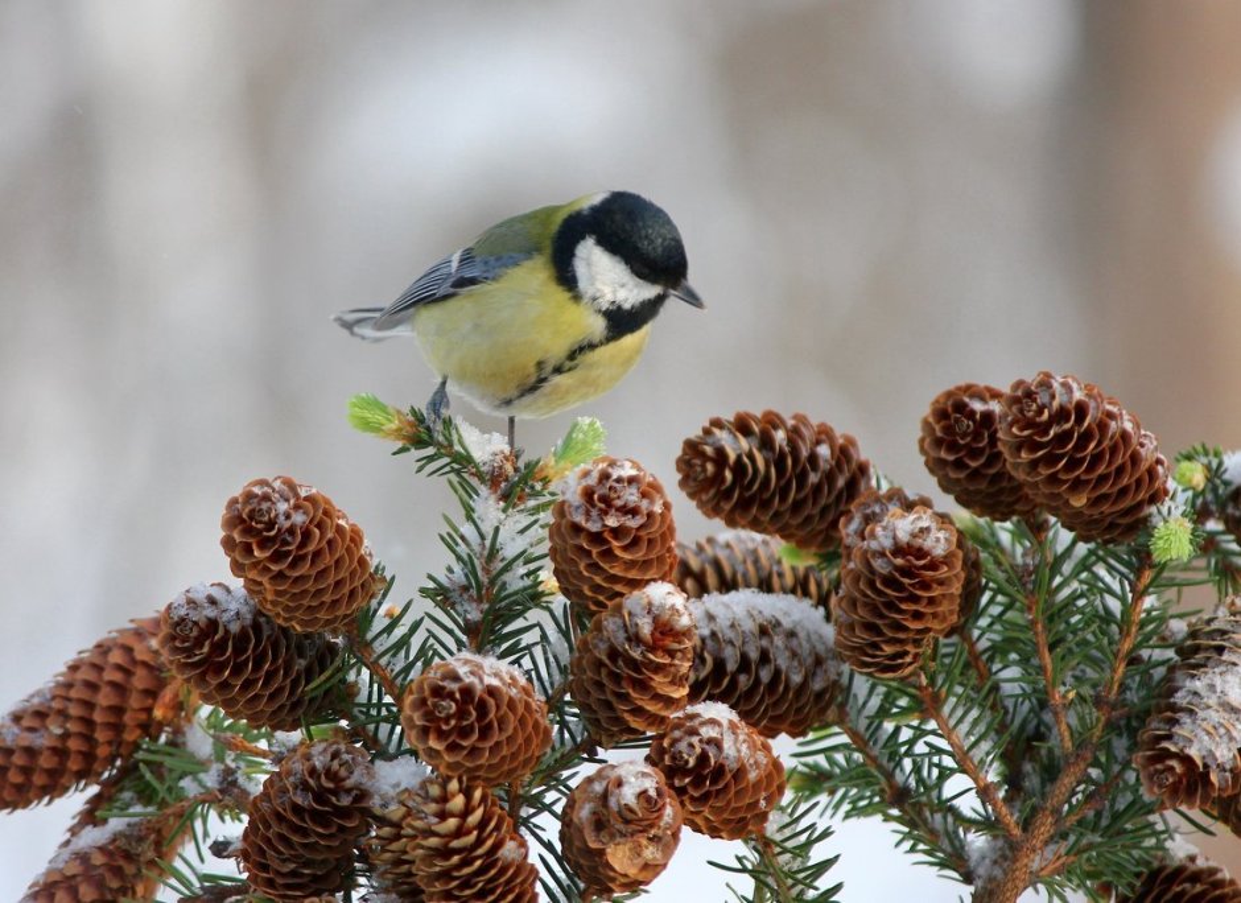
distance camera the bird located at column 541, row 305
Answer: Around 54.6 centimeters.
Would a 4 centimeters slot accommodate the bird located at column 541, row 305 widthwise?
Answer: Nope.
